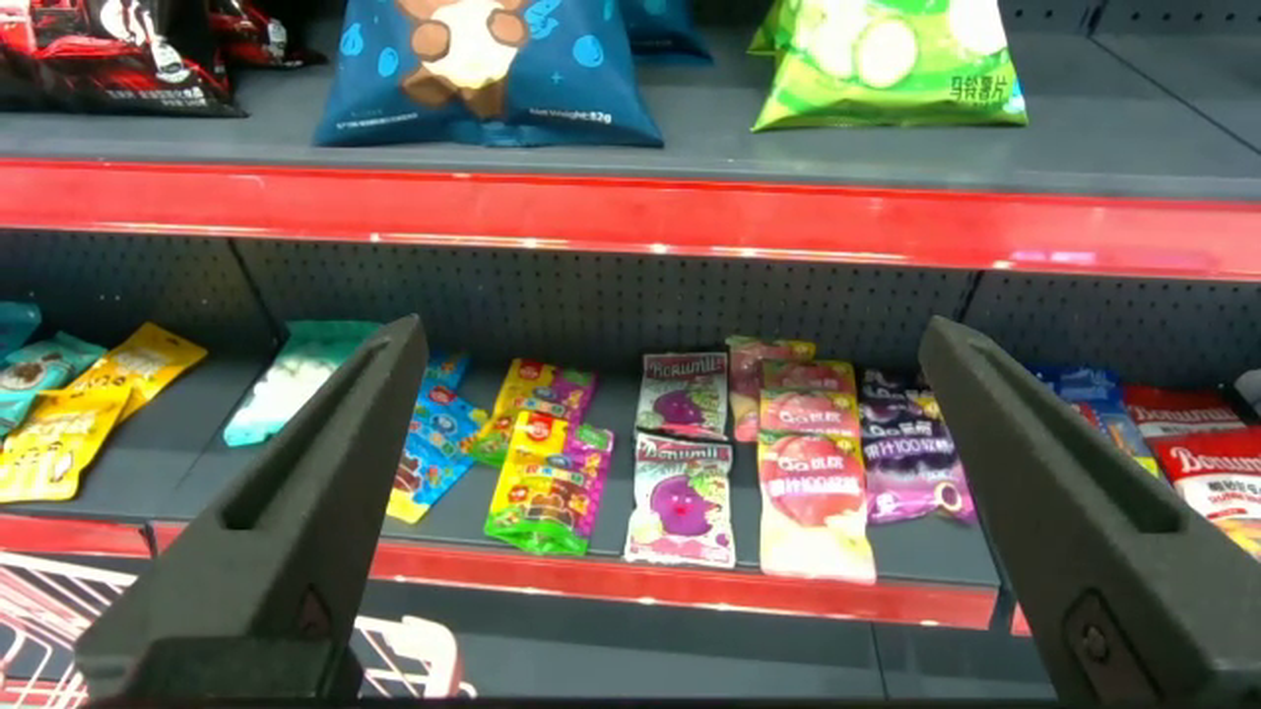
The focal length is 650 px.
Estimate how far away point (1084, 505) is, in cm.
8.6
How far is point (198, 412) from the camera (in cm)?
87.2
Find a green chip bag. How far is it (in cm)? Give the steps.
Pixel: (891, 62)
Edges: (779, 65), (1010, 60)
Size in pixels = sqrt((1010 - 779)^2 + (65 - 60)^2) = 231 px
True size: about 13.9 cm
Depth = focal length * true size / size in pixels = 650 * 13.9 / 231 = 39.1 cm
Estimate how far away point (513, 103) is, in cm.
37.1
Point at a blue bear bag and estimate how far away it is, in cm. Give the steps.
Pixel: (479, 71)
Edges: (337, 72), (633, 72)
Size in pixels = 633 - 337 = 296 px
True size: about 17.2 cm
Depth = focal length * true size / size in pixels = 650 * 17.2 / 296 = 37.8 cm
